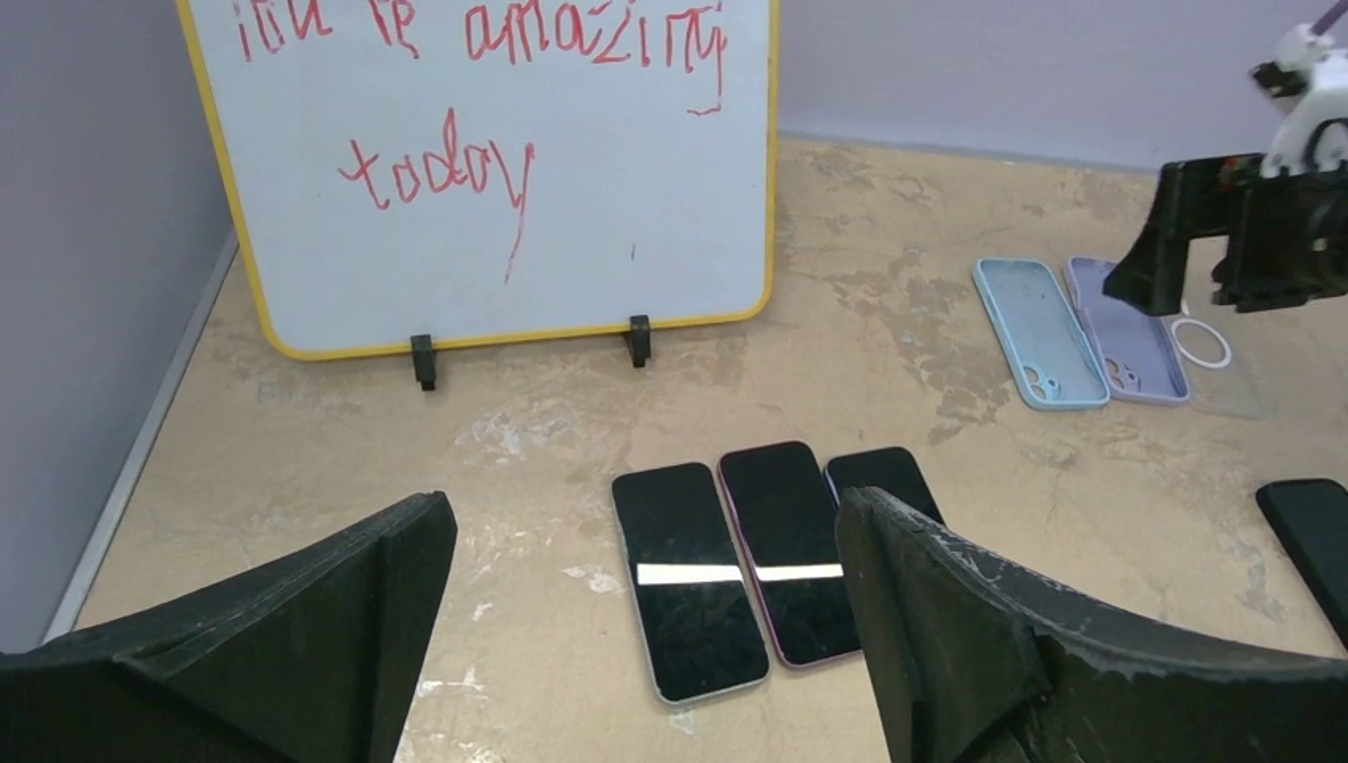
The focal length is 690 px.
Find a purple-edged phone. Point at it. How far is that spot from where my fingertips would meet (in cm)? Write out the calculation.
Where the fingertips would meet: at (648, 503), depth: about 14.8 cm
Purple-edged phone: at (784, 512), depth: about 45.4 cm
Ahead = object depth - fingertip depth = 45.4 - 14.8 = 30.6 cm
Right of the fingertips: about 7.4 cm
Down from the fingertips: about 5.8 cm
Total distance = sqrt(ahead^2 + right^2 + down^2) = sqrt(30.6^2 + 7.4^2 + 5.8^2) = 32.0 cm
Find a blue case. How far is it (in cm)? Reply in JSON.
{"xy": [1046, 348], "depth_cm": 56.9}
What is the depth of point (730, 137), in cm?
45.9
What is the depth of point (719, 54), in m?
0.439
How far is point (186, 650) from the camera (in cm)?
6.9
